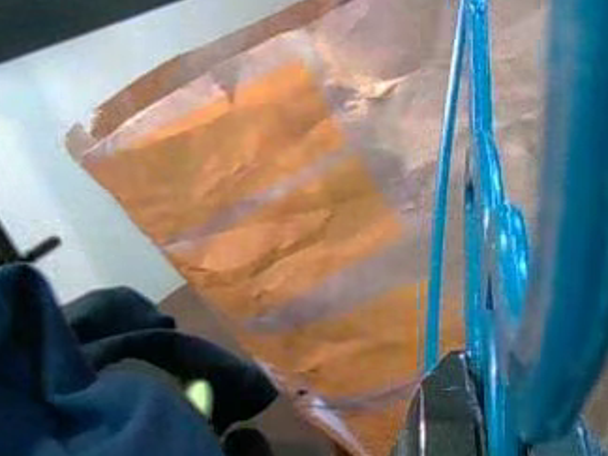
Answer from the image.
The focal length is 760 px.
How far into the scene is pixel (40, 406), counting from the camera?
34.4 centimetres

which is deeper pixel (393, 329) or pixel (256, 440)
pixel (256, 440)

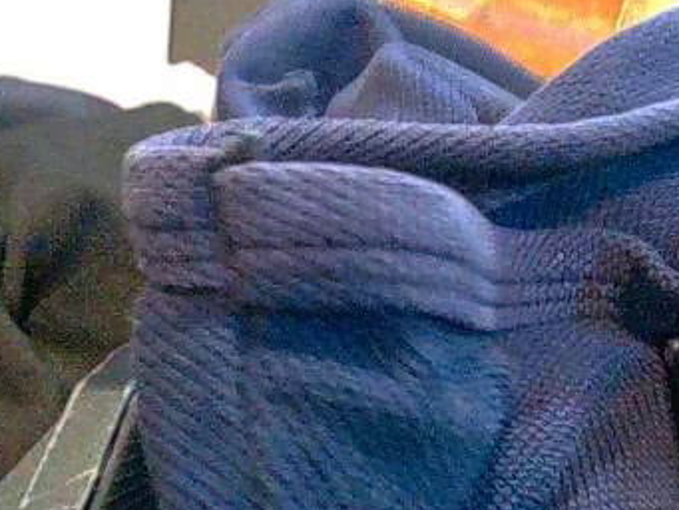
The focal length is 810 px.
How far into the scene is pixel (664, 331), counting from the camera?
9.8 centimetres

